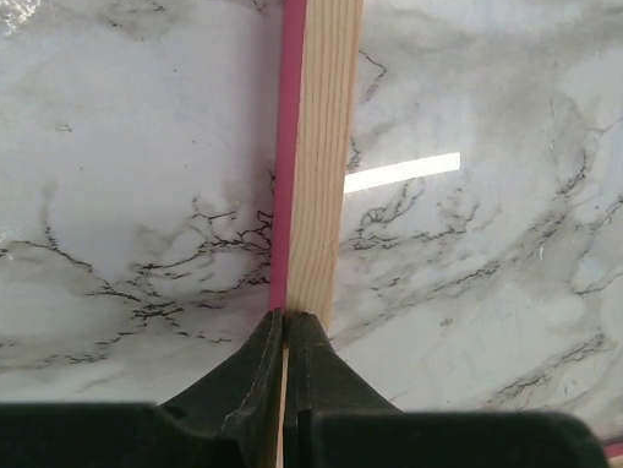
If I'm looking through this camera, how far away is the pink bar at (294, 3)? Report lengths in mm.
129 millimetres
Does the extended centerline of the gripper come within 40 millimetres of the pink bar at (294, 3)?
No
